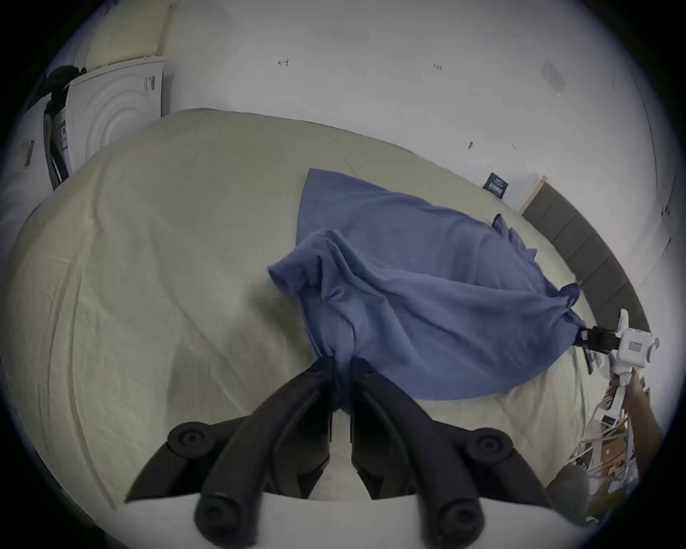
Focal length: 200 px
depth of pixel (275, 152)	33.0 cm.
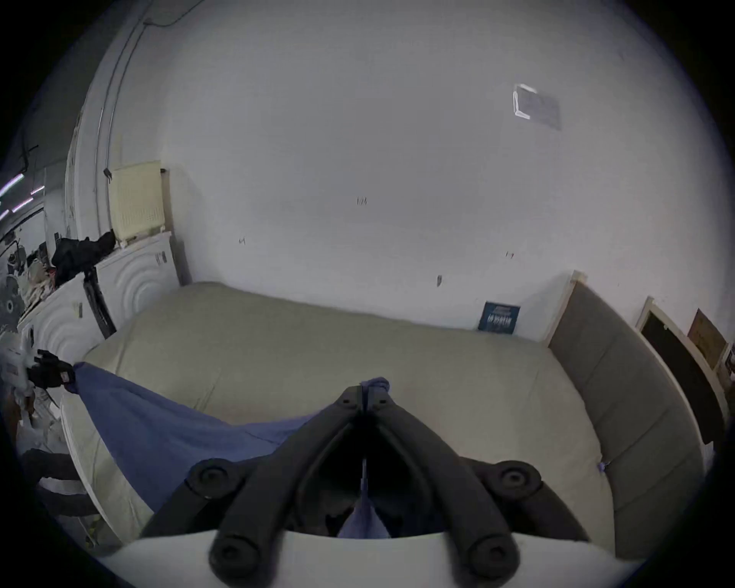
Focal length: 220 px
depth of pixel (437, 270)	83.2 cm.
